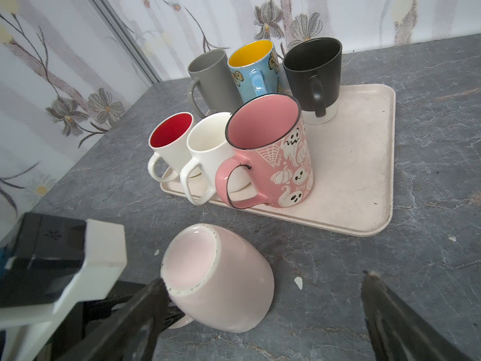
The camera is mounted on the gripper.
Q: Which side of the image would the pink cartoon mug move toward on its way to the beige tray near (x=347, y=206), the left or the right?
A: right
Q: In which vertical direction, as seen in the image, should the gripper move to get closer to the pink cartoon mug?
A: up
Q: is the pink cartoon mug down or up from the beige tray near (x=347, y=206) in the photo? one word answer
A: up
